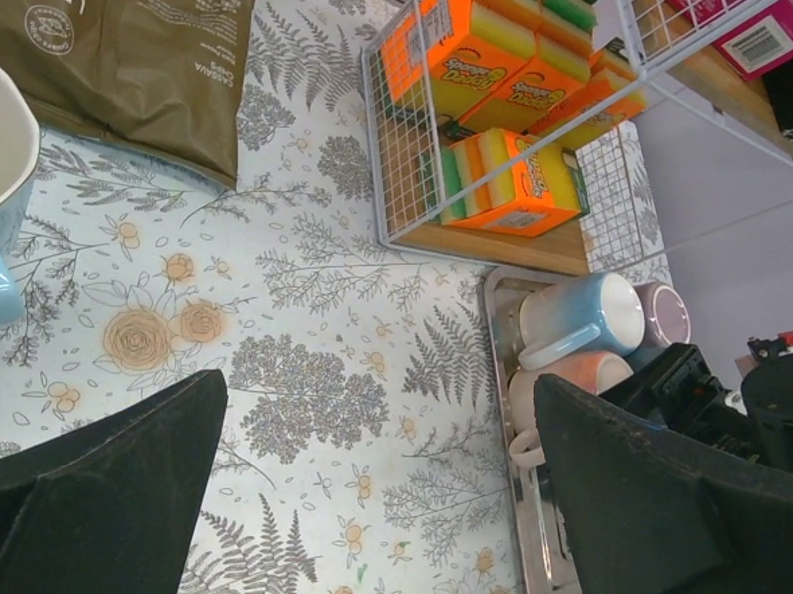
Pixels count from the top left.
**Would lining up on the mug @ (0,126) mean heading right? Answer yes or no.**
No

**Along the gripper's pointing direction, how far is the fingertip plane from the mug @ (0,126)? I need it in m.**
0.121 m

